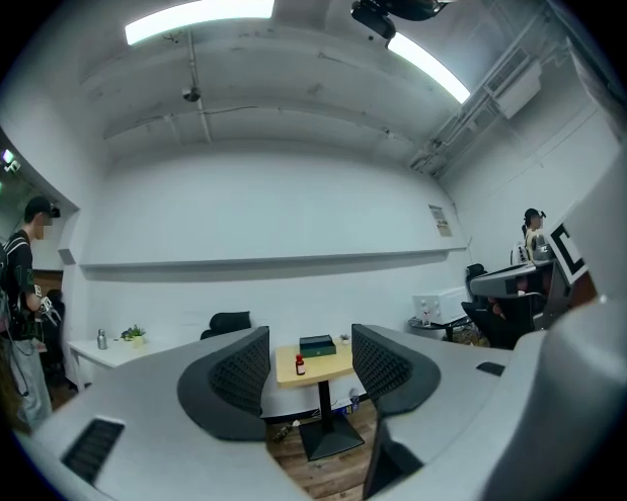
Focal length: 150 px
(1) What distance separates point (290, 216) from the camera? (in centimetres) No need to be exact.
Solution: Approximately 142 centimetres.
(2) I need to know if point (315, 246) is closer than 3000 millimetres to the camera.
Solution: Yes.
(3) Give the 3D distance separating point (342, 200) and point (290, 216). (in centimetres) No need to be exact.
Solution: Approximately 64 centimetres.
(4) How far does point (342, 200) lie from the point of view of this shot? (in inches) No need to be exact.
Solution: Approximately 65 inches.
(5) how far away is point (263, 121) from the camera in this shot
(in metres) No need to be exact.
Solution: Approximately 1.56 metres.
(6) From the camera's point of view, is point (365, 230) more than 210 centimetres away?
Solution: No.
